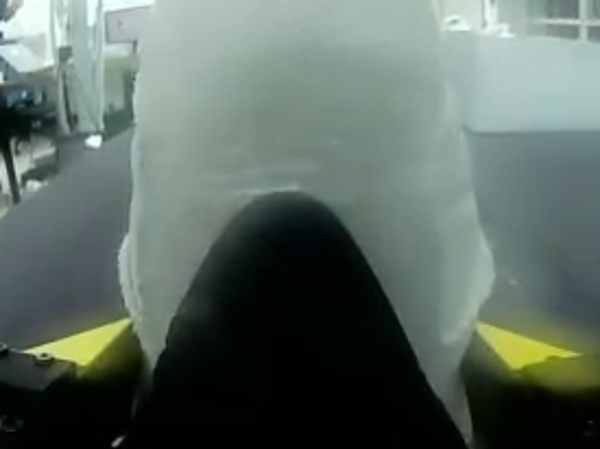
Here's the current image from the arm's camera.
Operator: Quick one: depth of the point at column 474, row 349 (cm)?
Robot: 10.0 cm
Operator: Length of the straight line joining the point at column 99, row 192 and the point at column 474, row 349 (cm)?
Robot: 28.0 cm
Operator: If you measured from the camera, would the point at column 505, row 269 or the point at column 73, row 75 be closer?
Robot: the point at column 505, row 269
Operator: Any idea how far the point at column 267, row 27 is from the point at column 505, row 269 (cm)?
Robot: 16.2 cm
